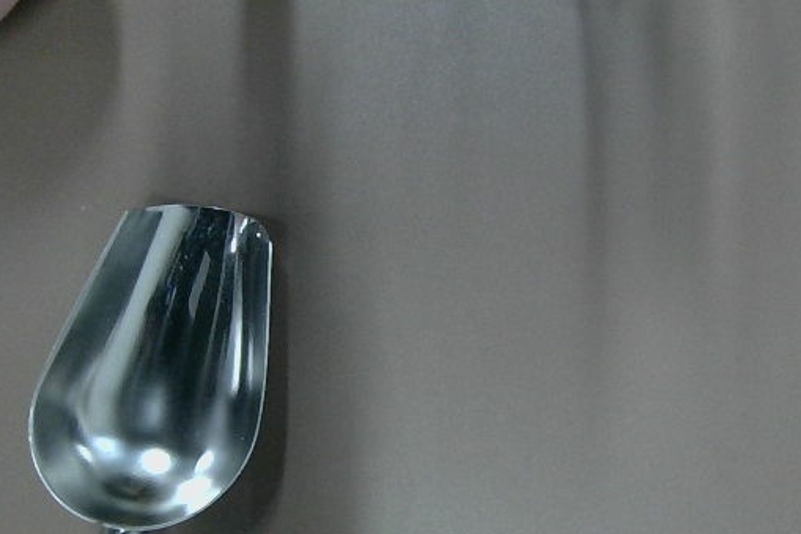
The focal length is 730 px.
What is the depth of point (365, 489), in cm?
30.6
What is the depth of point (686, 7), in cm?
30.8
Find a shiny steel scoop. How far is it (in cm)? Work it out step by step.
Location: (153, 363)
Endpoints: (31, 404), (224, 493)
Size in pixels = sqrt((224 - 31)**2 + (493 - 404)**2) = 213 px
Actual size ~ 7.9 cm
Distance = focal length * actual size / size in pixels = 730 * 7.9 / 213 = 27.1 cm
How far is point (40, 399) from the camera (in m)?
0.271
